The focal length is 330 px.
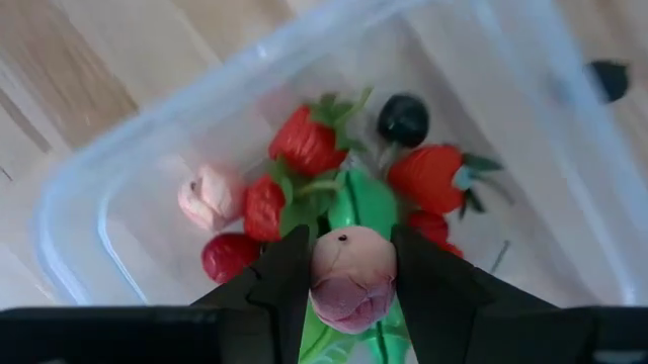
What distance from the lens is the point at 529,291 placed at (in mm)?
176

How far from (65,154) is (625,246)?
289 millimetres

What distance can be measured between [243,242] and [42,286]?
95 millimetres

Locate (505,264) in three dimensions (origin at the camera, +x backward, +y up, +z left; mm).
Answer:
(-173, -42, -95)

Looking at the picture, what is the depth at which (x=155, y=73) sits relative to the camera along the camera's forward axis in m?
0.15

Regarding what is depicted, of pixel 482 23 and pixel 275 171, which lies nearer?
pixel 275 171

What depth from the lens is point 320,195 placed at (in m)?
0.13

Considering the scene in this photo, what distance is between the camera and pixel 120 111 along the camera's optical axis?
0.479 ft

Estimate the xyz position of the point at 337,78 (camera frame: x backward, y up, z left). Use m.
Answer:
(-0.157, 0.051, -0.005)

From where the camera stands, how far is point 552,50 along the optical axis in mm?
168

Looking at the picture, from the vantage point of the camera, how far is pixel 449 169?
0.14 meters

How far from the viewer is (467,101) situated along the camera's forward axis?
165 millimetres

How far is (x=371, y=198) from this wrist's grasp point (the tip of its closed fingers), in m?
0.03

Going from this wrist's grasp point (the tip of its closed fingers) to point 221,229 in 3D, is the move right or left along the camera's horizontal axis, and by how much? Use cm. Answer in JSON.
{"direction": "left", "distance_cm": 5.6}

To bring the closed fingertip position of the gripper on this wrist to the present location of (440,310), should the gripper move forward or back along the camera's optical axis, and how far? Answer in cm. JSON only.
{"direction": "back", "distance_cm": 3.8}

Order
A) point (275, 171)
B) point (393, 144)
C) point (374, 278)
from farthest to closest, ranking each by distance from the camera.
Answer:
point (393, 144) > point (275, 171) > point (374, 278)

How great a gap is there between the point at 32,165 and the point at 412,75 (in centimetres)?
17.9

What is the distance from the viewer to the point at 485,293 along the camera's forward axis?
0.207 ft

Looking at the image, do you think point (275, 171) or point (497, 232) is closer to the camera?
point (275, 171)

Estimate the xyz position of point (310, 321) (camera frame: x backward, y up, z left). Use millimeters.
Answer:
(-123, -52, 6)

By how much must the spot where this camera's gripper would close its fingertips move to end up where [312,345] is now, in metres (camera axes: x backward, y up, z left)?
(-0.016, -0.043, 0.016)

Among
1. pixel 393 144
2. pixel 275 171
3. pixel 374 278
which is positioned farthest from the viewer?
pixel 393 144

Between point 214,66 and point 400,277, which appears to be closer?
point 400,277

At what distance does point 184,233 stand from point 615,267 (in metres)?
0.23

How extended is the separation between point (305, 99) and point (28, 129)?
12.3 cm

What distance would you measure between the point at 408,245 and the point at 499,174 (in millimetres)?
106

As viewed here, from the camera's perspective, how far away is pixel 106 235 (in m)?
0.15
